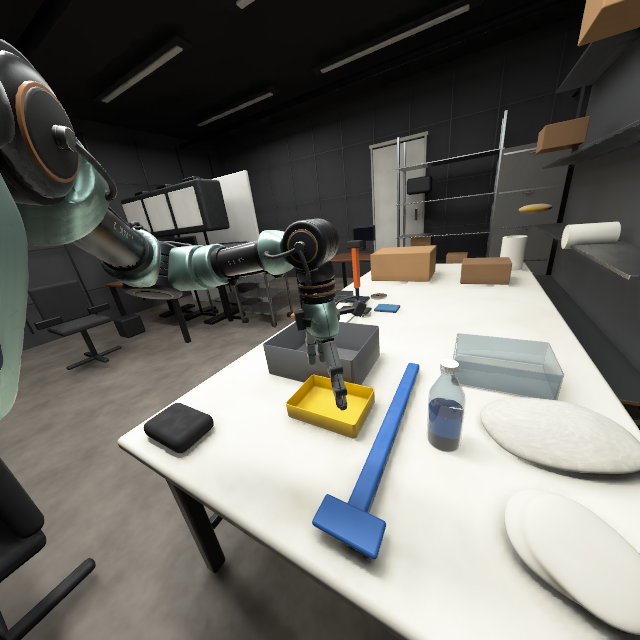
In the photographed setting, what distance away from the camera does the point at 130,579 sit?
106.7cm

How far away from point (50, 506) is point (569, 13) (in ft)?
20.938

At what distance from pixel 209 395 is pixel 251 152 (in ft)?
20.518

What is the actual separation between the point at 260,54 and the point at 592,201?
360.5 cm

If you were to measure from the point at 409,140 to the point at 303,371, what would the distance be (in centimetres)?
472.9

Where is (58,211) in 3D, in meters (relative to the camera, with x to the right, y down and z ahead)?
(-0.231, -0.096, 0.230)

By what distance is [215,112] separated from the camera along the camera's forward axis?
405.6 centimetres

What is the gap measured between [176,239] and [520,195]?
14.974 feet

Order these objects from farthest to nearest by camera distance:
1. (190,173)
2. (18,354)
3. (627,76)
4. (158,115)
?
(190,173), (158,115), (627,76), (18,354)

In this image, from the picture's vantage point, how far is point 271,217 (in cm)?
603.5

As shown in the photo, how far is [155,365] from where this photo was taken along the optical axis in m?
2.820

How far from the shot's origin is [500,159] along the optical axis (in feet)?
10.474

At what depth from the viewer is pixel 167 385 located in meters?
2.417

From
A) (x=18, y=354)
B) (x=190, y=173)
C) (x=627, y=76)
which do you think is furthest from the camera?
(x=190, y=173)

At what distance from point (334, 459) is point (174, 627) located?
3.234 ft

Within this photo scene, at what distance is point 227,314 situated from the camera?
3819 mm

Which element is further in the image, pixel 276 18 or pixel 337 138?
pixel 337 138

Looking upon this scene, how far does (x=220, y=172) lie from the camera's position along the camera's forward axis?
20.418ft

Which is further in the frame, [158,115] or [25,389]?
[158,115]

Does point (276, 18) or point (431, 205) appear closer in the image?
point (276, 18)

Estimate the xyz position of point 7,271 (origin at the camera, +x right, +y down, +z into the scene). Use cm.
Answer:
(-15.5, -2.4, 12.9)

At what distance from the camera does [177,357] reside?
2943 millimetres

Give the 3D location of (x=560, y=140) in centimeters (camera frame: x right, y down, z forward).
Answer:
(144.8, -108.0, 156.2)
